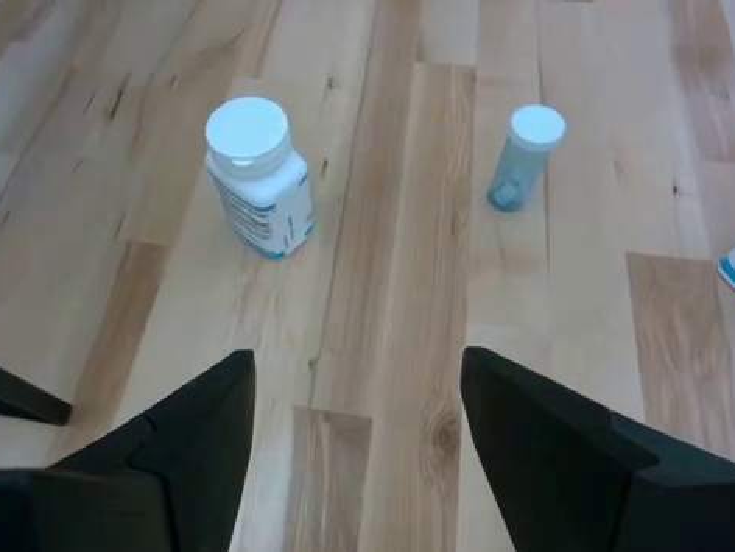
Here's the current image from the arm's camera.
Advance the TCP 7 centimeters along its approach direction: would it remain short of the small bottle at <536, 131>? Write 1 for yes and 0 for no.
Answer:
1
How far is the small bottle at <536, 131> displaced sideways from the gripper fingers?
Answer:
Should be 10.2 centimeters right.
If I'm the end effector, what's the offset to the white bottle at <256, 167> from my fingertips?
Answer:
Estimate: 3.6 centimeters left, 2.6 centimeters up and 14.1 centimeters forward.
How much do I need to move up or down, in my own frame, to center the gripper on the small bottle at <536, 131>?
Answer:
Go 4.1 centimeters up.
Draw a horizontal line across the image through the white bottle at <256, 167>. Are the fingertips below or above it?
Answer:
In the image, the fingertips are below the white bottle at <256, 167>.
